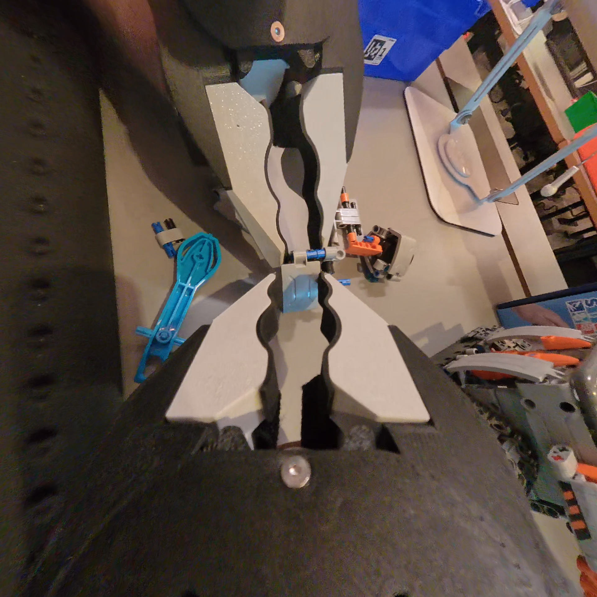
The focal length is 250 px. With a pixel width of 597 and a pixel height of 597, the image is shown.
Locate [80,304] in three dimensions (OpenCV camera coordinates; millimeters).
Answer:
(-105, 3, 121)

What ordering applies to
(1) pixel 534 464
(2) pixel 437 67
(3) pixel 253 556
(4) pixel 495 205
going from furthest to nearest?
1. (2) pixel 437 67
2. (4) pixel 495 205
3. (1) pixel 534 464
4. (3) pixel 253 556

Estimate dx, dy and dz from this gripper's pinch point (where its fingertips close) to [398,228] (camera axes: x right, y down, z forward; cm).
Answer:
(11.1, -6.3, 12.6)

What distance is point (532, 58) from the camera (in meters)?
1.33

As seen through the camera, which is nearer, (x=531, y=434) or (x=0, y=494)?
(x=0, y=494)

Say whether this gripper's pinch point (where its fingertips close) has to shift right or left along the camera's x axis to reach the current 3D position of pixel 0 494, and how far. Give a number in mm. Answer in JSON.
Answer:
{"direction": "left", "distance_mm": 112}

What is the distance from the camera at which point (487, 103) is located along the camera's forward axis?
1.711 ft

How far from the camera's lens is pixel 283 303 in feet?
0.51

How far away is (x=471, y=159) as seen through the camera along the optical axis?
15.49 inches

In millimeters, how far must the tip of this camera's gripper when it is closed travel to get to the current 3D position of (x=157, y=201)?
108

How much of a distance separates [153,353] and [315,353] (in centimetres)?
10.8

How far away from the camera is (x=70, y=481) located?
0.10 meters

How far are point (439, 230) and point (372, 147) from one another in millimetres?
131

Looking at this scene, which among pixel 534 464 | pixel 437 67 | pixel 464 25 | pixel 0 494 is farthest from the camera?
pixel 437 67

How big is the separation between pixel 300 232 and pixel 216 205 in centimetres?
7.0

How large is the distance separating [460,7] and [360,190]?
242 mm

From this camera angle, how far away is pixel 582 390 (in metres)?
0.13

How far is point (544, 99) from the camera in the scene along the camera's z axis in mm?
1229

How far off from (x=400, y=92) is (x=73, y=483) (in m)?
0.52

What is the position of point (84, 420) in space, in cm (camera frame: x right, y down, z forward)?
(-9.5, 5.4, 11.1)

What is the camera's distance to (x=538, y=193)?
152.8 centimetres

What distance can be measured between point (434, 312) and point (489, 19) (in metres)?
2.35

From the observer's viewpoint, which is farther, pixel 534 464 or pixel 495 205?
pixel 495 205

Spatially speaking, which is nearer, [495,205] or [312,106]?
[312,106]

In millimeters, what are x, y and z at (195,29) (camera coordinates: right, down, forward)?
(-39, -102, 94)

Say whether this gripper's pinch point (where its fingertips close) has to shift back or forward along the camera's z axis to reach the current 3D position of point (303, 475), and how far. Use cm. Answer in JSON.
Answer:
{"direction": "back", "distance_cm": 10.0}

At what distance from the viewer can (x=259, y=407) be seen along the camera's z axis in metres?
0.07
